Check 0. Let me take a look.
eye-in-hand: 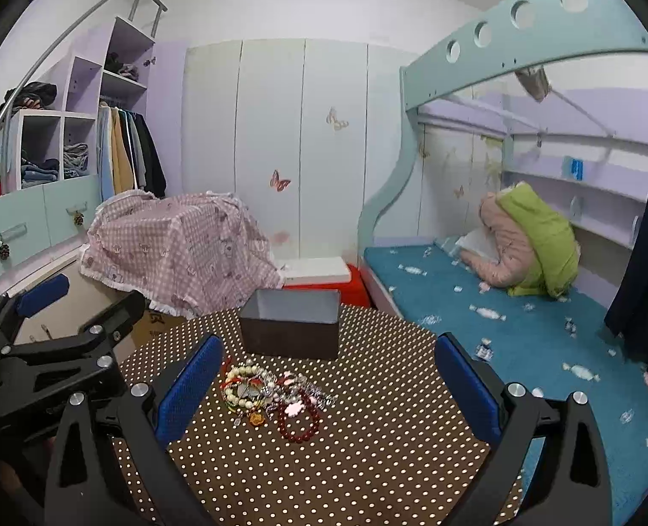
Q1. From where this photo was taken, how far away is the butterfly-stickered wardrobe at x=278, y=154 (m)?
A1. 1.46

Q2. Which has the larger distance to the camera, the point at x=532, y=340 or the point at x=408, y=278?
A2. point at x=408, y=278

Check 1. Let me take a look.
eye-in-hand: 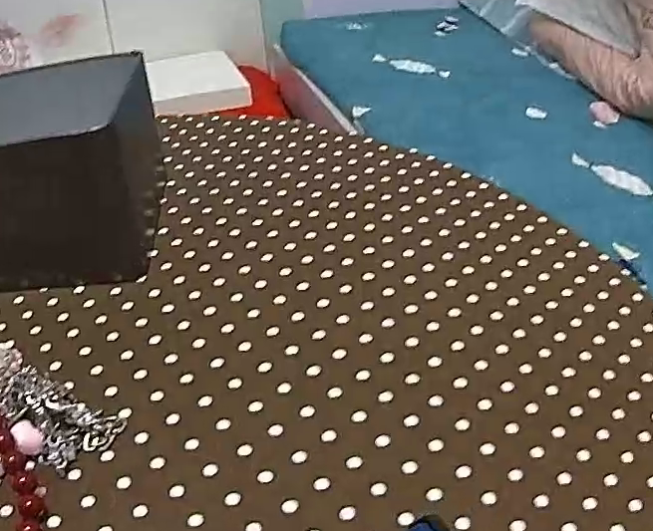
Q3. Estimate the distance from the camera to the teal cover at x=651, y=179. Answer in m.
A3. 0.92

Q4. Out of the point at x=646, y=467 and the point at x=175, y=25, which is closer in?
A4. point at x=646, y=467

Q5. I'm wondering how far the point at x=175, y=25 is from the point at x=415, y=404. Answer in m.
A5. 1.43

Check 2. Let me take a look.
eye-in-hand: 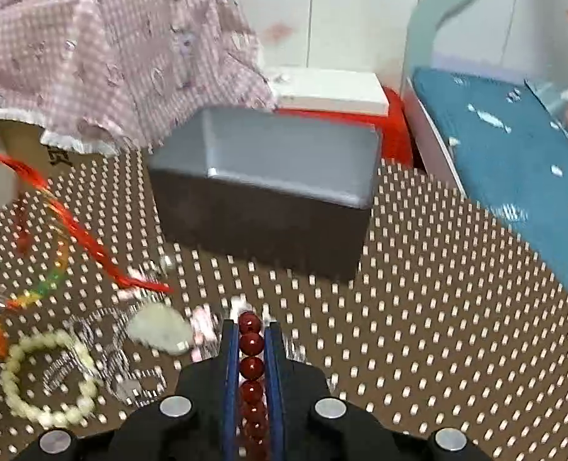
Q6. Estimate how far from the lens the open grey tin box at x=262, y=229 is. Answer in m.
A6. 0.24

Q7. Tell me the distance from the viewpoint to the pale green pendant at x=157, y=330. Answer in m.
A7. 0.22

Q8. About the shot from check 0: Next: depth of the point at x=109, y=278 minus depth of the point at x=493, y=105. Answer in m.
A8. -0.57

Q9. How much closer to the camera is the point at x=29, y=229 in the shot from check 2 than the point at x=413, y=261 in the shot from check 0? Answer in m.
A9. 1.20

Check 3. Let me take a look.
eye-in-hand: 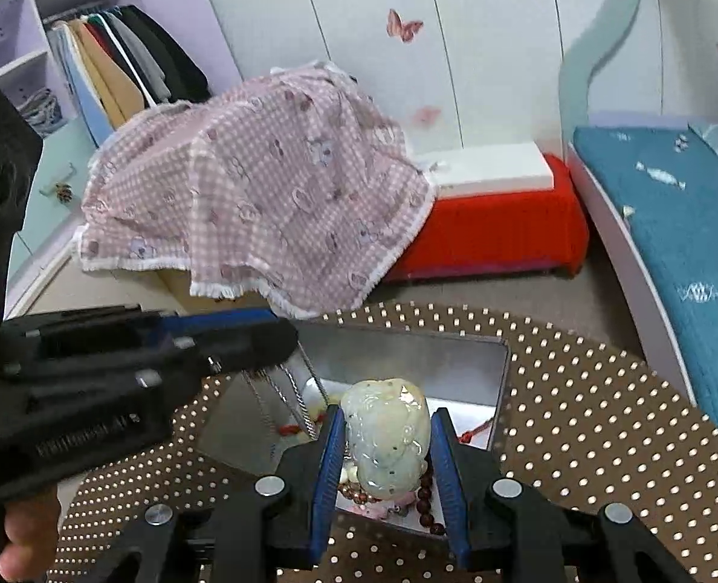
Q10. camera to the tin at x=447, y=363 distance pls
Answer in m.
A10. 0.19

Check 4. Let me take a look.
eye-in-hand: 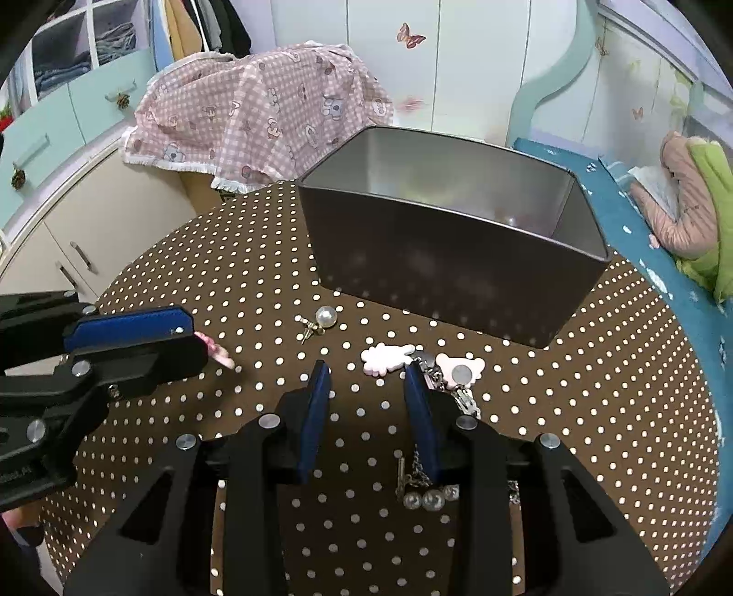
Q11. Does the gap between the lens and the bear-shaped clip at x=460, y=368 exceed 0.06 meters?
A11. yes

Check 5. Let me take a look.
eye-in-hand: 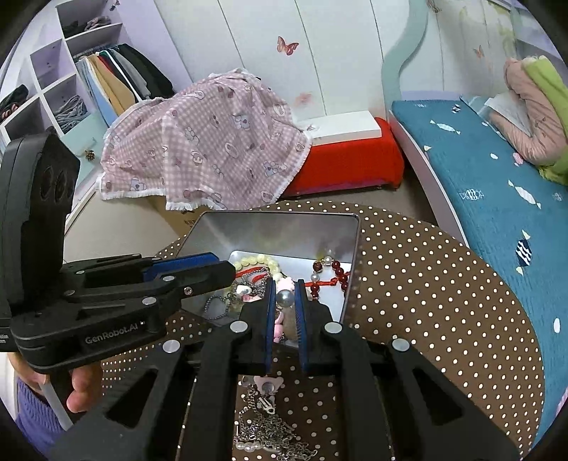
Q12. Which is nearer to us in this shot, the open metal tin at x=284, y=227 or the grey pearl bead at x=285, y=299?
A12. grey pearl bead

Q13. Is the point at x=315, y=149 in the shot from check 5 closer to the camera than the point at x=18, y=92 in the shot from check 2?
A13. no

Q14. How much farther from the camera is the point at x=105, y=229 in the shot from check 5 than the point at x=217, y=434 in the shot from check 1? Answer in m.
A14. 0.51

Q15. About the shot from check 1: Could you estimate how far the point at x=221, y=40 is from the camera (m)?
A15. 1.48

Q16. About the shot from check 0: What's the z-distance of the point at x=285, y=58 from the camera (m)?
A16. 1.24

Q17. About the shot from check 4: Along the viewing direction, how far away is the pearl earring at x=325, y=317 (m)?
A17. 0.15

